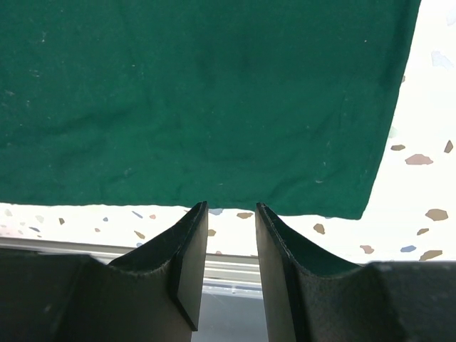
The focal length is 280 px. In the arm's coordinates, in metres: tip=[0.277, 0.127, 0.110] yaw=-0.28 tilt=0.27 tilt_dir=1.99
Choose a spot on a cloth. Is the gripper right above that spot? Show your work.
Cloth: at (238, 103)
Going straight down, the gripper lands at: (253, 122)
Gap right in the picture ≈ -0.013 m
Gap up in the picture ≈ 0.015 m
Picture right, in the arm's axes = (cos(yaw), sin(yaw)) = (cos(-0.28), sin(-0.28)) = (0.961, -0.276)
Picture up, in the arm's axes = (-sin(yaw), cos(yaw)) = (0.276, 0.961)
Move = gap right · picture right + gap up · picture up = -0.013 · (0.961, -0.276) + 0.015 · (0.276, 0.961) = (-0.008, 0.018) m
New position = tip + move = (0.277, 0.127) + (-0.008, 0.018) = (0.269, 0.145) m
Length of the move = √((-0.008)² + 0.018²) = 0.01970 m
Lined up (within 0.02 m)? 0.01970 < 0.02, so yes
